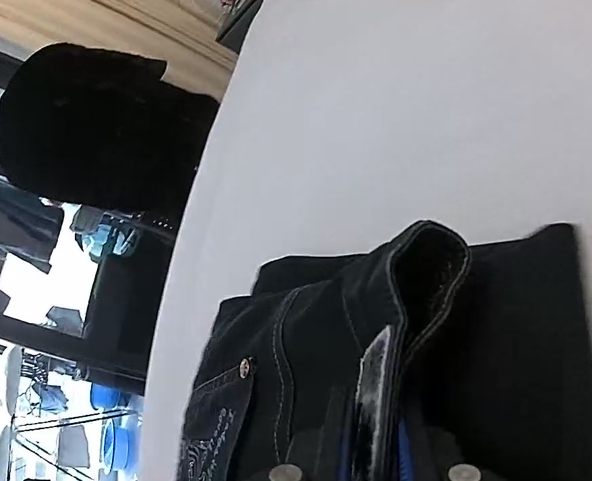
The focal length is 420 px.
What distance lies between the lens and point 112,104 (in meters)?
1.275

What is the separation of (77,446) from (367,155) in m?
2.960

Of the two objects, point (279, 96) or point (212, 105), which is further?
point (212, 105)

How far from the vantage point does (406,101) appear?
0.889 ft

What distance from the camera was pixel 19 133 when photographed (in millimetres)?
1134

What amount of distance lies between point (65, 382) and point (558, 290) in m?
2.974

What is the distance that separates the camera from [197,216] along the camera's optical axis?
0.552 m

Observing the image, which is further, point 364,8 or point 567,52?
point 364,8

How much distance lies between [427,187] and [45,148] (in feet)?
4.425

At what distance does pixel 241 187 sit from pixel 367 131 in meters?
0.197

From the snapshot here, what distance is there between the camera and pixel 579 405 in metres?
0.107

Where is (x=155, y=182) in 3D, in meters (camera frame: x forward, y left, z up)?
(1.396, 0.488, 0.204)

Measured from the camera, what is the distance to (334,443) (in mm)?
88

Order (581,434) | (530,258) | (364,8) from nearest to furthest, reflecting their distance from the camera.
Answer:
(581,434)
(530,258)
(364,8)

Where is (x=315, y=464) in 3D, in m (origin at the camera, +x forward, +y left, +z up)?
(0.082, -0.003, -0.048)

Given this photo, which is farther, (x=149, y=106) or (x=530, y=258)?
(x=149, y=106)

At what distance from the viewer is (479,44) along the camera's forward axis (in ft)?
0.766

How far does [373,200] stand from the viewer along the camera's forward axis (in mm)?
256

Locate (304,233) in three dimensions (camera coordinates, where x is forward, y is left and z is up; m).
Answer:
(0.309, -0.006, 0.005)

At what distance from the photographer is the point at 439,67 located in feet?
0.838

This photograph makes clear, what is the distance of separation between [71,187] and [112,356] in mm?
567

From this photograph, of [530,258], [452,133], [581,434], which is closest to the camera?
[581,434]

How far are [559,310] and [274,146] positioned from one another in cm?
34.5
